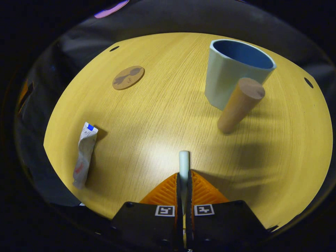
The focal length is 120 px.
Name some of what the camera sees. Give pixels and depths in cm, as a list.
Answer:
- slim toothbrush (184, 161): 14.3 cm

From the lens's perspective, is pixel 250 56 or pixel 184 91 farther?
pixel 184 91

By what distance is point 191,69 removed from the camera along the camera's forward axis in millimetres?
209

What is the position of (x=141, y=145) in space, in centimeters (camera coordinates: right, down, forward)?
(-4.3, 3.5, 17.5)

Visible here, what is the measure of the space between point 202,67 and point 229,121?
6.77 inches

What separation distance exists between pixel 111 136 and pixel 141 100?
9.7 centimetres

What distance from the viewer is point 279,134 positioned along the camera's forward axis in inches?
4.92

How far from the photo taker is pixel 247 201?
10.4 centimetres

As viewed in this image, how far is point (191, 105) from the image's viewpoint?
180mm

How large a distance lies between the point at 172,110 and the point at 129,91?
0.11 m

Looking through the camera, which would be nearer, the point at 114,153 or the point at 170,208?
the point at 170,208

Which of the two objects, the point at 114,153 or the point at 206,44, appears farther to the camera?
the point at 206,44

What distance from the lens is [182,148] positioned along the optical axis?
0.524 feet

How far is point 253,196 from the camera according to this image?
10.5cm

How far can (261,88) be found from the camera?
59 mm

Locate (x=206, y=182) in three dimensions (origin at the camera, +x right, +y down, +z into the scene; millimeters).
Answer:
(39, 70, 103)

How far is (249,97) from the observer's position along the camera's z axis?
2.40 inches

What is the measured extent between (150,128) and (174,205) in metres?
0.14
